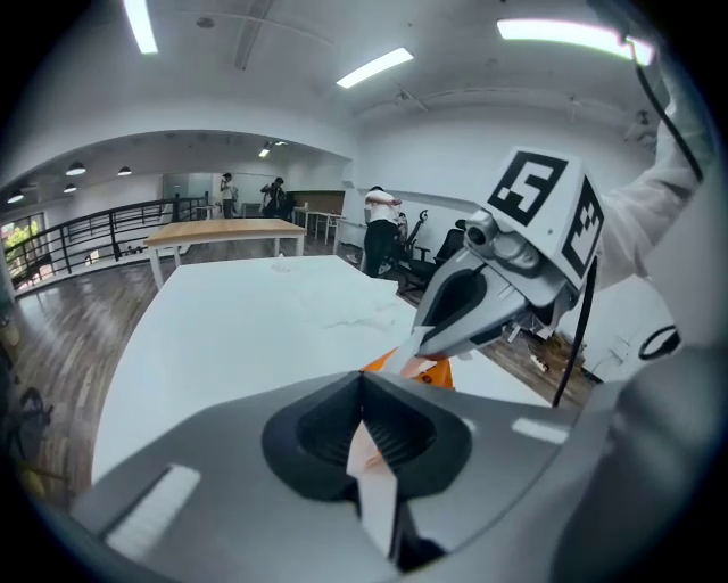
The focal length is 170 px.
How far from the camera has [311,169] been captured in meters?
4.255

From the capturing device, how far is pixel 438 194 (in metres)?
2.199

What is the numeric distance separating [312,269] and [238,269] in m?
0.229

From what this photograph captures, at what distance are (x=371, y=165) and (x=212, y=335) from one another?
12.279 feet

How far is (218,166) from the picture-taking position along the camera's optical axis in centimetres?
317.0

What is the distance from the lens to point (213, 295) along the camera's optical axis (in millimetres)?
312

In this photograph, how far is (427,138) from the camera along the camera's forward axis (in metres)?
2.045

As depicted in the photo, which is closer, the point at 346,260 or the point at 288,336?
the point at 288,336

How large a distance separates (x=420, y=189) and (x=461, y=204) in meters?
0.690

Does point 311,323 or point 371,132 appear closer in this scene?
point 311,323

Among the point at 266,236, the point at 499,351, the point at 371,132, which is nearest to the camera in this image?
the point at 266,236

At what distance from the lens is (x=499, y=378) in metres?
0.227

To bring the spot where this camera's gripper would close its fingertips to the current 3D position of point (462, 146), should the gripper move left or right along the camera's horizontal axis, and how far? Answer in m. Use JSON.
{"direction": "right", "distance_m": 1.409}

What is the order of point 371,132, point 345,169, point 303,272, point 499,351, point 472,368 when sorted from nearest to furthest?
point 472,368 → point 303,272 → point 499,351 → point 371,132 → point 345,169

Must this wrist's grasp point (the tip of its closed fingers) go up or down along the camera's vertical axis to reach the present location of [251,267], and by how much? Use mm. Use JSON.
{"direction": "up", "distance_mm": 126}

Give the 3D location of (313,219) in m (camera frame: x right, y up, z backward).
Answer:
(-1.267, 1.947, -4.411)

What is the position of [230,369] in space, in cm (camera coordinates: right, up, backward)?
(-17.2, -10.6, -18.4)

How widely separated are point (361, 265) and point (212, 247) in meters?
2.738

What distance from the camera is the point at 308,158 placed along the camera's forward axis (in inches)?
164.06

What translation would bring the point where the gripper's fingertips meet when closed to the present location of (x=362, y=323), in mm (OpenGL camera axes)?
(-3, -11, -213)

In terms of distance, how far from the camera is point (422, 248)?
2161mm

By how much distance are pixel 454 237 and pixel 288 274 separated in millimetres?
2091

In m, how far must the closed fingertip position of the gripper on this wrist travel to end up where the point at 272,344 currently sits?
0.197

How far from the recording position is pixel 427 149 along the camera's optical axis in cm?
210.8

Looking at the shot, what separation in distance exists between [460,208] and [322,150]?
2.662m

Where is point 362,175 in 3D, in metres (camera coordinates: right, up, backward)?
(0.055, 2.366, -3.159)

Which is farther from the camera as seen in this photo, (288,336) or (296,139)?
(296,139)
